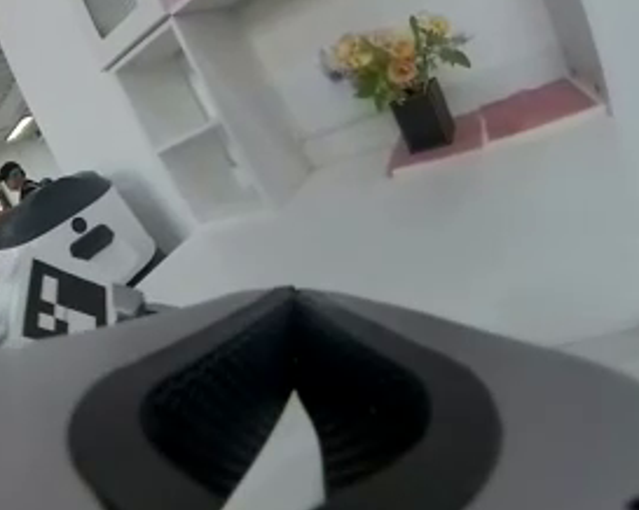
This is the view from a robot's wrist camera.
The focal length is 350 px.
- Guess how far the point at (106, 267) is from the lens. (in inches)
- 43.7 in
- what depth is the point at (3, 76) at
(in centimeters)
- 274.2 cm
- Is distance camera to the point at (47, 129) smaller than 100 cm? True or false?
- False
